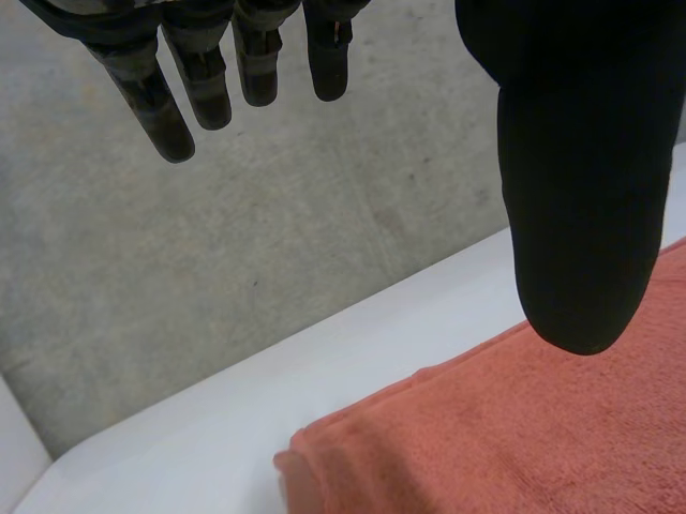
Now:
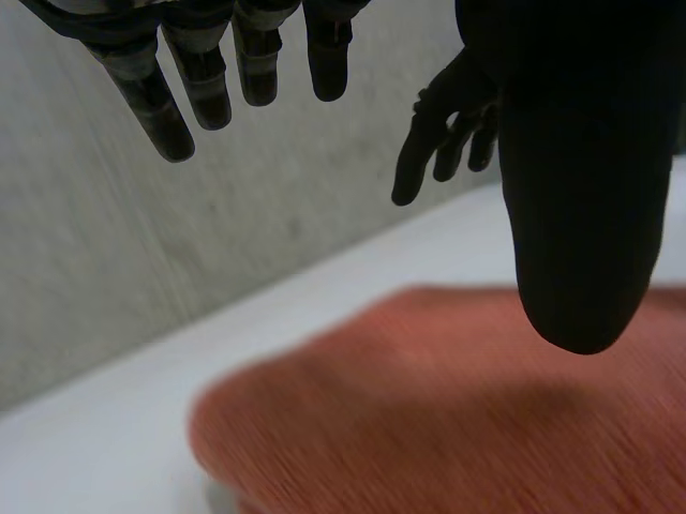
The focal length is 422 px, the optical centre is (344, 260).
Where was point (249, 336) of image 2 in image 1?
[467, 286]
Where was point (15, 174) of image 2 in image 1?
[270, 160]
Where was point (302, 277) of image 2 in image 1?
[494, 240]
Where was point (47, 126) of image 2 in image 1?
[290, 120]
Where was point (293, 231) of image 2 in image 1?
[481, 199]
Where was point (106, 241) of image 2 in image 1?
[332, 211]
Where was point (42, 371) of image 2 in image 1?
[290, 315]
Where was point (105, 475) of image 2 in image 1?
[395, 377]
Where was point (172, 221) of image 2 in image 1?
[380, 192]
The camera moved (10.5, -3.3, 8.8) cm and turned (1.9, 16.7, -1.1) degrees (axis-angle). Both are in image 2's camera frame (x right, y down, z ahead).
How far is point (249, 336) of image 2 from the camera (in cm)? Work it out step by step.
Match in image 1: (467, 286)
Lens distortion: small
Without the rotation = (467, 286) rotated by (-1.9, -16.7, 1.1) degrees = (340, 300)
Parallax in x = 340 - 249 = 91 px
Pixels from centre = 340 - 344 = -4 px
Depth = (focal length · move right - pixels from centre · move ahead) / parallax = (422 · 10.5 - (-4) · 8.8) / 91 = (4431 - (-35.2)) / 91 = 4466.2 / 91 = 49.1 cm
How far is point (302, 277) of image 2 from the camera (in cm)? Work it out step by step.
Match in image 1: (494, 240)
Lens distortion: small
Without the rotation = (494, 240) rotated by (-1.9, -16.7, 1.1) degrees = (365, 256)
Parallax in x = 365 - 302 = 63 px
Pixels from centre = 365 - 344 = 21 px
Depth = (focal length · move right - pixels from centre · move ahead) / parallax = (422 · 10.5 - 21 · 8.8) / 63 = (4431 - 184.8) / 63 = 4246.2 / 63 = 67.4 cm
